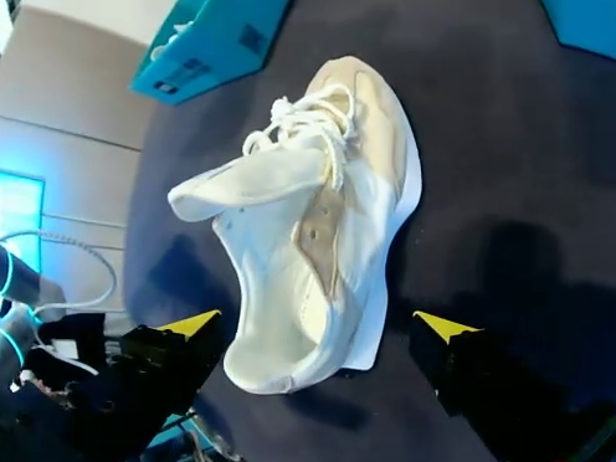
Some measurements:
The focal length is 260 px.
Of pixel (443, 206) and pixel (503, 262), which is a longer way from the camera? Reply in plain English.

Pixel (443, 206) is further away.

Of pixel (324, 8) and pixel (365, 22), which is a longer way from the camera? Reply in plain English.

Pixel (324, 8) is further away.

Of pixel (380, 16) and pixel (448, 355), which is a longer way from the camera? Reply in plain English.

Pixel (380, 16) is further away.

